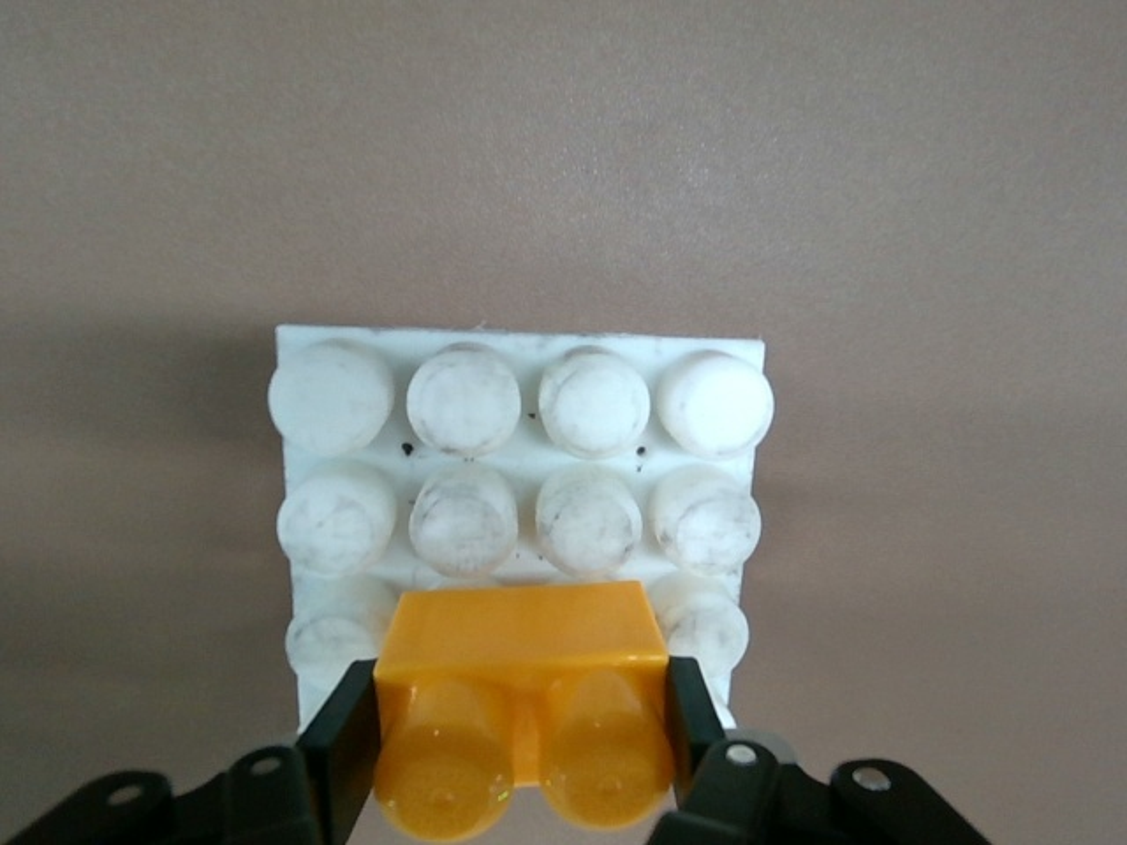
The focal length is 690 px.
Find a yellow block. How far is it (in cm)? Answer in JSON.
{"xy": [511, 687], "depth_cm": 14.3}
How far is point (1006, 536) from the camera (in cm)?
21.2
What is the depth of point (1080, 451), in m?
0.207
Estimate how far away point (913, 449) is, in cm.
20.2
